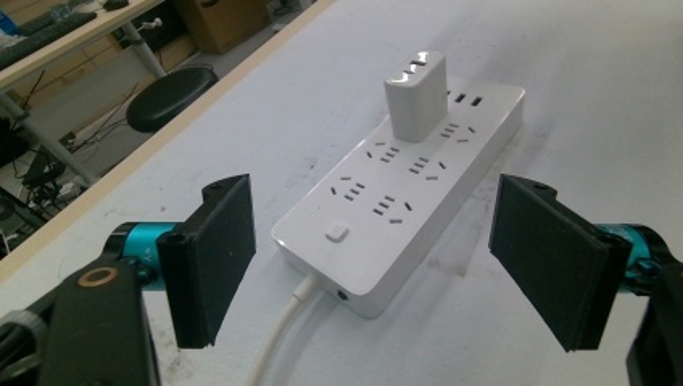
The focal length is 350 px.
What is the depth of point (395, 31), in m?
0.472
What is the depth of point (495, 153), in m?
0.265
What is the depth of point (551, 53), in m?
0.349
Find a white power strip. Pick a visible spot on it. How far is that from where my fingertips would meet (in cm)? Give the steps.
Where the fingertips would meet: pixel (371, 216), depth ~ 11.4 cm
White power strip: pixel (356, 235), depth ~ 21.8 cm
Forward = object depth - fingertip depth = 21.8 - 11.4 = 10.4 cm
Right of the fingertips ~ 0.0 cm
Down from the fingertips ~ 1.9 cm
Distance = sqrt(forward**2 + right**2 + down**2) = sqrt(10.4**2 + 0.0**2 + 1.9**2) = 10.6 cm
